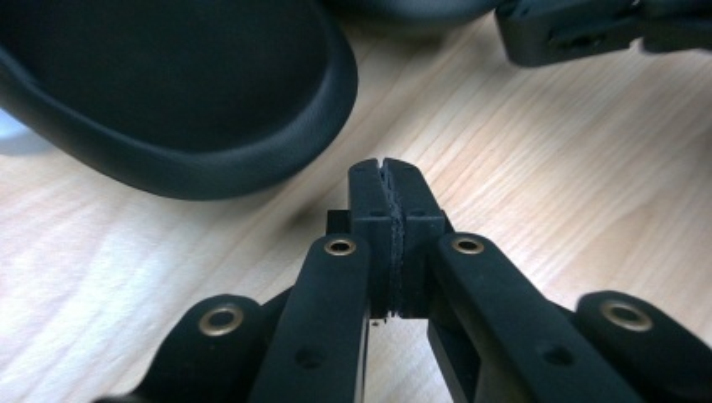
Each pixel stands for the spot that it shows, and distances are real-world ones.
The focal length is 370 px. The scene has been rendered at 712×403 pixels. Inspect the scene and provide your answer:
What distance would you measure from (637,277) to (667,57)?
11.3 centimetres

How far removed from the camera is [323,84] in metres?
0.108

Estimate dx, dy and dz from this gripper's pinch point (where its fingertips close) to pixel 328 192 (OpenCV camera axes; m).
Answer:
(-0.015, 0.001, 0.027)

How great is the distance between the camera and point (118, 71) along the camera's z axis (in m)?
0.107

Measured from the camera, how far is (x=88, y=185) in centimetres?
12.8

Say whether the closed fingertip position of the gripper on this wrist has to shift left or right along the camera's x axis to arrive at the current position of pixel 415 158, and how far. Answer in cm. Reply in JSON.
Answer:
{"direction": "right", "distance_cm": 1.8}

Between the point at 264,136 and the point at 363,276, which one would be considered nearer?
the point at 363,276

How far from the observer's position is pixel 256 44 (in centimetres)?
11.6

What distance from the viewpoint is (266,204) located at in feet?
0.430

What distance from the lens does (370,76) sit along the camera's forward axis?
0.153m

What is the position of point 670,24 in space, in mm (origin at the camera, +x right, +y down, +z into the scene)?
(89, -50, 103)

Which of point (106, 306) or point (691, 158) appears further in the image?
point (691, 158)

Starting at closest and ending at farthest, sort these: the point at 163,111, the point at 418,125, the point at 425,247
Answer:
1. the point at 425,247
2. the point at 163,111
3. the point at 418,125

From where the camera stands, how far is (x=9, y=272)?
0.116 metres

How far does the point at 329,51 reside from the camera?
0.370 feet

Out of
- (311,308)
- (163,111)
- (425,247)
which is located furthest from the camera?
(163,111)

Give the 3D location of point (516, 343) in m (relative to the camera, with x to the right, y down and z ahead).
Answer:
(0.023, 0.020, 0.052)

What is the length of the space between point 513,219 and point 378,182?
0.066 metres

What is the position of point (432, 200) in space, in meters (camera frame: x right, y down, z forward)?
(0.018, 0.000, 0.087)

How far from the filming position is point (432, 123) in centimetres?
14.8

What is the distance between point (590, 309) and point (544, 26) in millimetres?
104

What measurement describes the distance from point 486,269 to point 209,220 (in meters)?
0.096

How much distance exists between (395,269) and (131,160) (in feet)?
0.246

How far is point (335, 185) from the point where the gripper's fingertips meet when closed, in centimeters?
3.0

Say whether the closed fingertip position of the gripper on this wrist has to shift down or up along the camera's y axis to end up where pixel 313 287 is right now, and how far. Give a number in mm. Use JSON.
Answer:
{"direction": "down", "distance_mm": 20}

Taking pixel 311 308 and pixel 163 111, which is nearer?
pixel 311 308

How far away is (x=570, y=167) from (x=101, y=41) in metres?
0.171
